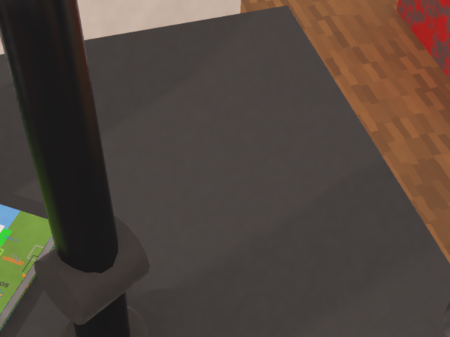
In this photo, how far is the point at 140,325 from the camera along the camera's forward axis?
632 millimetres

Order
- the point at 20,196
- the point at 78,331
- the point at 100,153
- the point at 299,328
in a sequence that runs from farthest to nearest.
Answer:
the point at 20,196 → the point at 299,328 → the point at 78,331 → the point at 100,153

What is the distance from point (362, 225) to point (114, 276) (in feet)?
0.99

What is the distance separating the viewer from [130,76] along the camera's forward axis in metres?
0.89

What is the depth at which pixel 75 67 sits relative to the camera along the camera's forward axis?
414mm

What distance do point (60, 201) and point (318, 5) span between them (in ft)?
6.48

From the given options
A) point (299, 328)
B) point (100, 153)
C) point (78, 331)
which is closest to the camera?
point (100, 153)

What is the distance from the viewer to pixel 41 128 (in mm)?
434

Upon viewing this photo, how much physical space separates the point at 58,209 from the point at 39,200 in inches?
11.53

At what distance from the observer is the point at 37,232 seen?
2.347 ft

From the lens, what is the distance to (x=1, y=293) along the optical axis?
0.67m

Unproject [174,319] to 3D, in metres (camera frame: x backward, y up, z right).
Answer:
(-0.677, -0.131, -0.043)

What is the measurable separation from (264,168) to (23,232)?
0.810 feet

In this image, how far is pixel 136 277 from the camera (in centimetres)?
55.2

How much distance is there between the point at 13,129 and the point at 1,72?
96 mm

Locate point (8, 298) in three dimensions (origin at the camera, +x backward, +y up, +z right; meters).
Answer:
(-0.666, -0.111, -0.184)

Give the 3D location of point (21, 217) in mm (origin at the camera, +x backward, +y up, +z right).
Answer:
(-726, -46, -189)

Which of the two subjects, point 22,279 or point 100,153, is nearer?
point 100,153

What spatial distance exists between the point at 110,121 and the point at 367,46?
1501 millimetres

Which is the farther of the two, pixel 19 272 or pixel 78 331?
pixel 19 272

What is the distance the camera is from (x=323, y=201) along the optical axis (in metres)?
0.77

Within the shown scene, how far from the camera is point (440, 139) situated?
1971mm

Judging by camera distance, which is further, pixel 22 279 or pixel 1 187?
pixel 1 187
